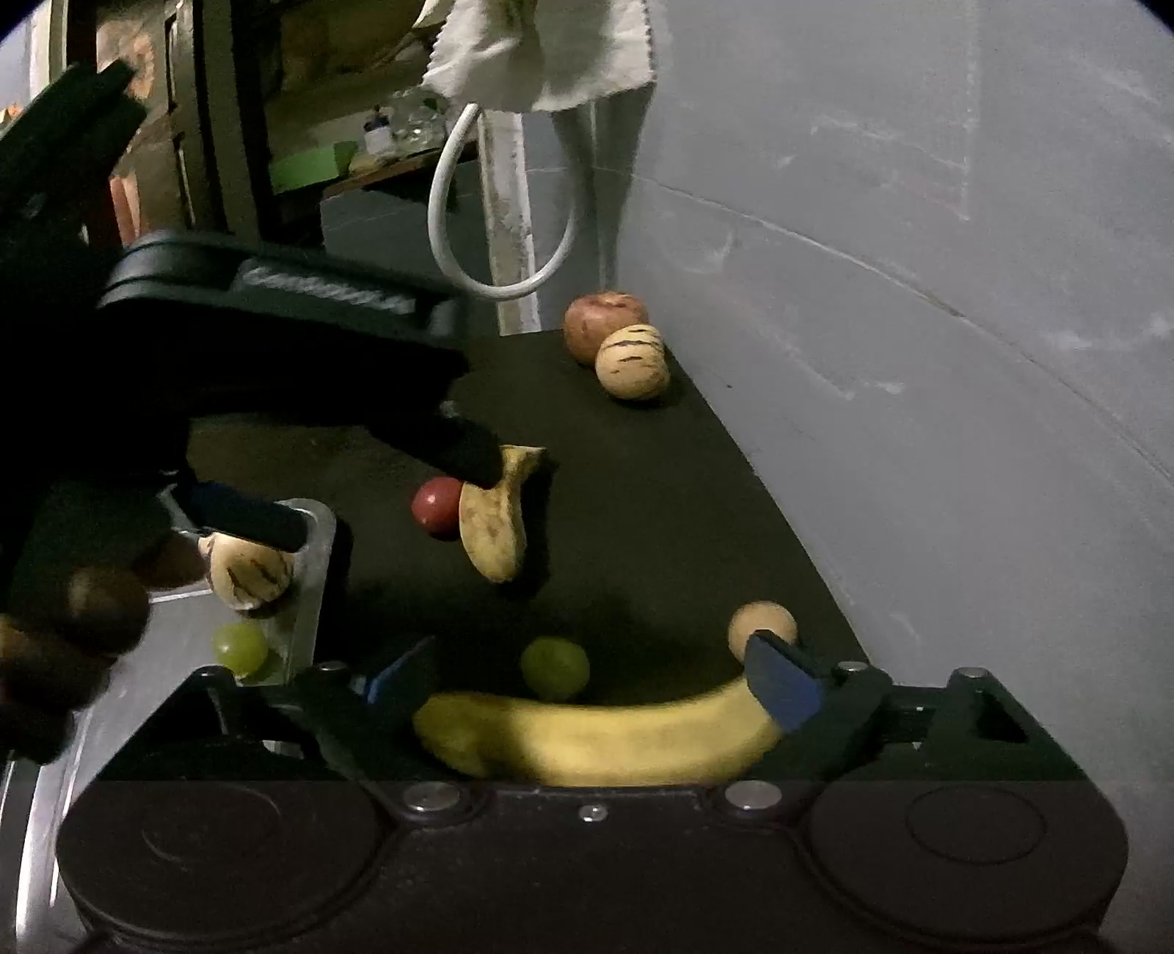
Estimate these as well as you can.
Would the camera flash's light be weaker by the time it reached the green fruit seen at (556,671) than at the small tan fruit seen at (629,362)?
no
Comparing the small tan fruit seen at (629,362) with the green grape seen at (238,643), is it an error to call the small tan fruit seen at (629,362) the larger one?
no
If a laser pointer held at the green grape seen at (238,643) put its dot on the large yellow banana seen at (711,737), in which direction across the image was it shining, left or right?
right
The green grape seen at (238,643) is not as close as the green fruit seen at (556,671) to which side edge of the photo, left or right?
right
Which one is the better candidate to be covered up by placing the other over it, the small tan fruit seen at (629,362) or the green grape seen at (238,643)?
the green grape
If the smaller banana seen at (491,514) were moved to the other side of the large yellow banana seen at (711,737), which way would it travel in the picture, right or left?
right
